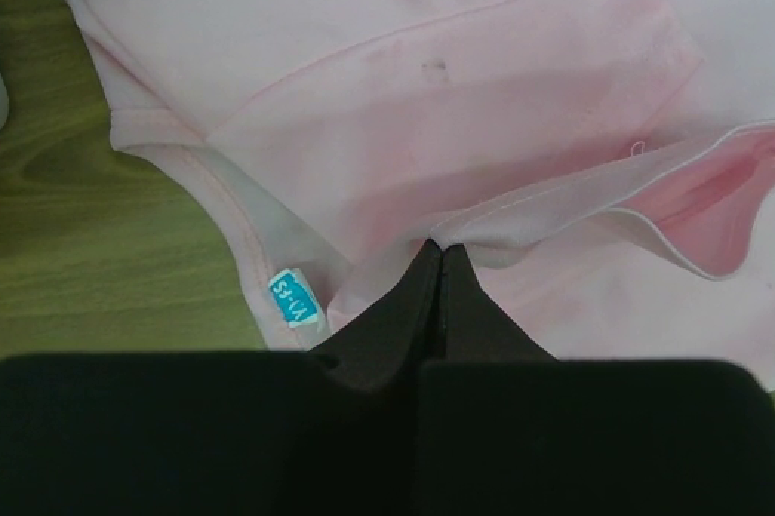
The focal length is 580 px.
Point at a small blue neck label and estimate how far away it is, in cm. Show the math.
Location: (291, 291)
Endpoints: (282, 273), (307, 323)
Size in pixels = √((307 − 282)² + (323 − 273)²) = 56 px
True size ≈ 2.3 cm
Depth = focal length × true size ÷ size in pixels = 580 × 2.3 ÷ 56 = 23.8 cm
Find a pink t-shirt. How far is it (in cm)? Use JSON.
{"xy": [560, 46], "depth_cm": 22.3}
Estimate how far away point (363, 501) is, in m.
0.054
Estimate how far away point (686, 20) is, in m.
0.228
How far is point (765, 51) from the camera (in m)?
0.232
